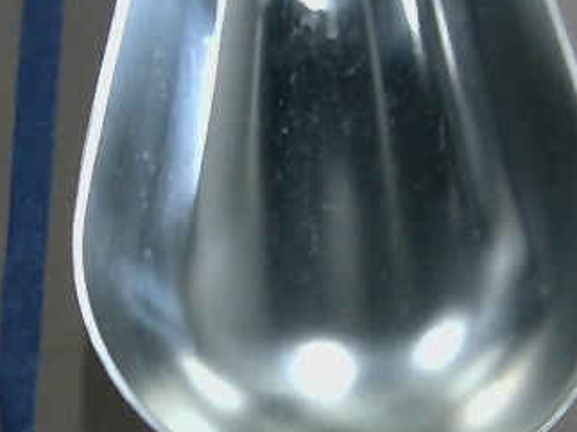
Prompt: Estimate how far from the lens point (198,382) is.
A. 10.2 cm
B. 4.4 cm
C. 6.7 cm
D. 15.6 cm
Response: D

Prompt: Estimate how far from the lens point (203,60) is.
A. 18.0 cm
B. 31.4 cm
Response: A

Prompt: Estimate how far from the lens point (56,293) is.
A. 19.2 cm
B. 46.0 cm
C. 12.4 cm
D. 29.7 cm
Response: A

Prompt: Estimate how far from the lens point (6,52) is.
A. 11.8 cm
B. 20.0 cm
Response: B

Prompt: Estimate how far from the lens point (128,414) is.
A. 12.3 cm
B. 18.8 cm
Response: B

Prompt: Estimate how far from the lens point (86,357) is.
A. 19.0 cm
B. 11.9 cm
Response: A

